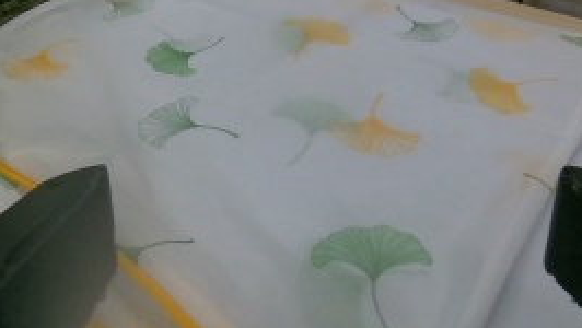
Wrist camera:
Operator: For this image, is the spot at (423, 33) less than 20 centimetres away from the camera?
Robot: no
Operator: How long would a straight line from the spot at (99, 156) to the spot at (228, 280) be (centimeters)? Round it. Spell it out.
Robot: twelve centimetres
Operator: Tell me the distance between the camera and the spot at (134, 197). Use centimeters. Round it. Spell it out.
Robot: twenty-five centimetres
